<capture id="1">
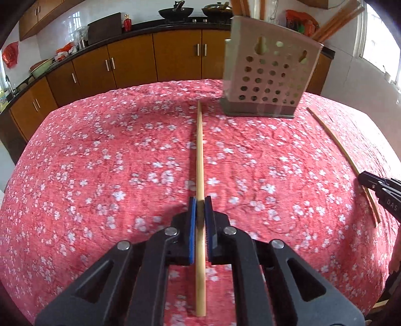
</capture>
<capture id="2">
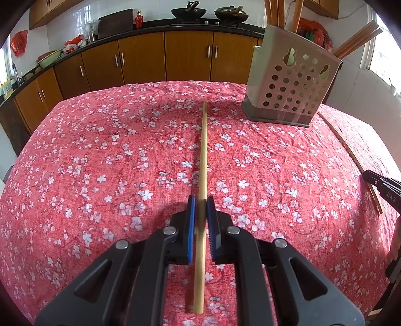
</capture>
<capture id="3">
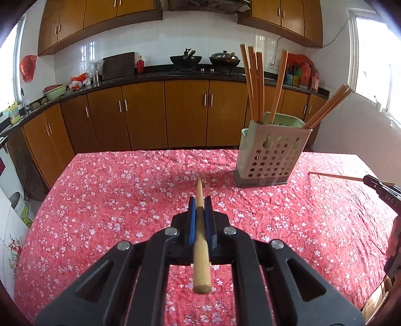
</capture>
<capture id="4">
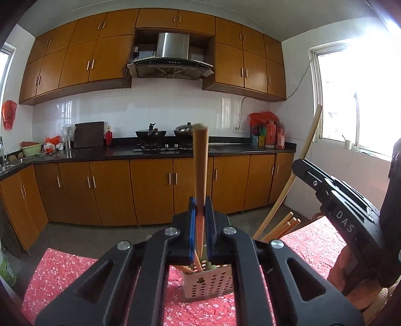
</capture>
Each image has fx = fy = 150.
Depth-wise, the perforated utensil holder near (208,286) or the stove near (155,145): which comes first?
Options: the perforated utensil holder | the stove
the perforated utensil holder
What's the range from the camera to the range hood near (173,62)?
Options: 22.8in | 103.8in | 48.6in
48.6in
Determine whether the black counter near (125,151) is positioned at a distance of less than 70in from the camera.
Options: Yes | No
Yes
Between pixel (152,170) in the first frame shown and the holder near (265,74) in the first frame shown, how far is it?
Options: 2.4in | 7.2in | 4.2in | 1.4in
7.2in
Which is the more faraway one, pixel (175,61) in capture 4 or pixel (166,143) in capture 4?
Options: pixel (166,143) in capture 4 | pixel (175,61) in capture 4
pixel (166,143) in capture 4
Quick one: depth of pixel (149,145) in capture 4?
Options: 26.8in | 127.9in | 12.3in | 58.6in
58.6in
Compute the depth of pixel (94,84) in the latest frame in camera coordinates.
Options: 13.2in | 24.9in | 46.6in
46.6in
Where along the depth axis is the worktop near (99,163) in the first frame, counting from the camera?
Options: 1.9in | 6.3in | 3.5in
6.3in
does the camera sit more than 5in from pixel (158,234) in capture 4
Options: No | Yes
No
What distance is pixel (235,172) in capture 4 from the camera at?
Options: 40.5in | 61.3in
61.3in
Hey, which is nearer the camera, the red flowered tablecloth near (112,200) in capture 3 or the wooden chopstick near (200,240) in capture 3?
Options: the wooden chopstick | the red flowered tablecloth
the wooden chopstick
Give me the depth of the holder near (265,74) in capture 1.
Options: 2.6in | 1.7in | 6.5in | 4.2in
6.5in
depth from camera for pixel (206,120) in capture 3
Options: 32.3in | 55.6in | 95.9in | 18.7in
55.6in
